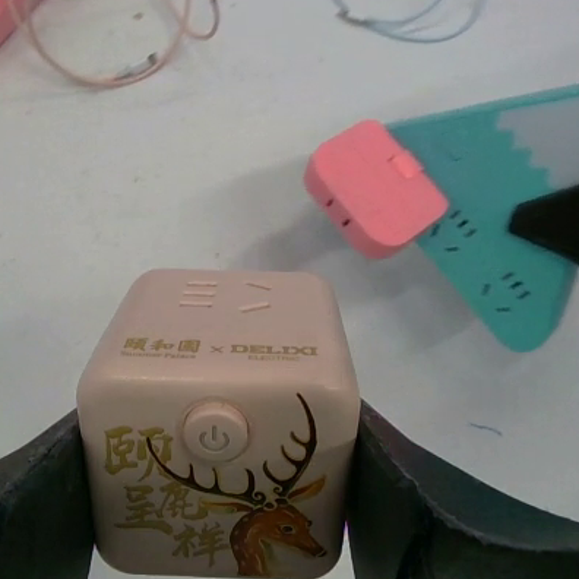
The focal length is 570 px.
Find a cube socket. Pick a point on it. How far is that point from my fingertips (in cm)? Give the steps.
Where the fingertips would meet: at (226, 404), depth ≈ 14.8 cm
Cube socket: at (218, 394), depth ≈ 10.7 cm
Ahead = object depth - fingertip depth = 10.7 - 14.8 = -4.1 cm
Right of the fingertips ≈ 0.1 cm
Down from the fingertips ≈ -0.9 cm
Straight-line distance = √(ahead² + right² + down²) = √((-4.1)² + 0.1² + (-0.9)²) = 4.2 cm
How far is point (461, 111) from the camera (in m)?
0.282
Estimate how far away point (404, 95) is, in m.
0.426
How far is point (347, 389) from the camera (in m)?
0.108
